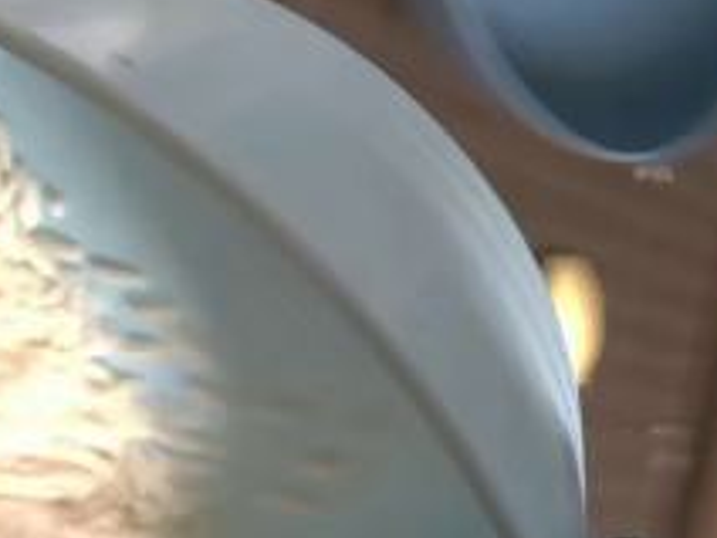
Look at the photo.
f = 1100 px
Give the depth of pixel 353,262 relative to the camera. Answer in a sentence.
The camera's distance to pixel 353,262 comes out to 8.4 centimetres.

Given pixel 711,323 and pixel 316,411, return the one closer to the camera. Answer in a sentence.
Comparing how far pixel 711,323 and pixel 316,411 are from the camera, the nearer is pixel 316,411.

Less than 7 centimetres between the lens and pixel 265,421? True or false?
False

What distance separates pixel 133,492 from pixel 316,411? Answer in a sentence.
Pixel 133,492 and pixel 316,411 are 2.7 centimetres apart.

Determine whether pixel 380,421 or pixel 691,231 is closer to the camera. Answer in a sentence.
Looking at pixel 380,421 and pixel 691,231, the camera sits closer to pixel 380,421.

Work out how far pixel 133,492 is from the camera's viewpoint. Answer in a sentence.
Relative to the camera, pixel 133,492 sits at a depth of 14.2 centimetres.

